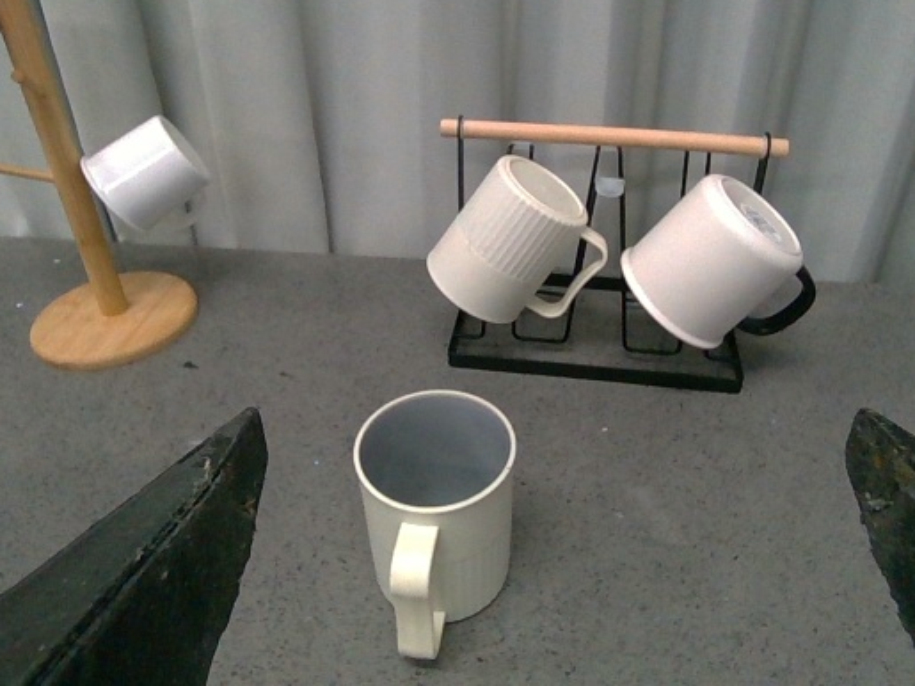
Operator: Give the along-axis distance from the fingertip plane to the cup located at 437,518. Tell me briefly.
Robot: 0.146m in the pointing direction.
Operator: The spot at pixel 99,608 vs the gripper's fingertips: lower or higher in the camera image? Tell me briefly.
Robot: The spot at pixel 99,608 is lower in the camera image.
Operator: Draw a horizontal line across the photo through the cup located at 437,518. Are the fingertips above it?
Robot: Yes.
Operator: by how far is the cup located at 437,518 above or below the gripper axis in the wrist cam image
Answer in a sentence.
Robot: You need 0.190m down.
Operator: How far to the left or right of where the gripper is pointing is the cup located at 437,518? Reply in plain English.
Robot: 0.030m to the left to line up with the cup located at 437,518.
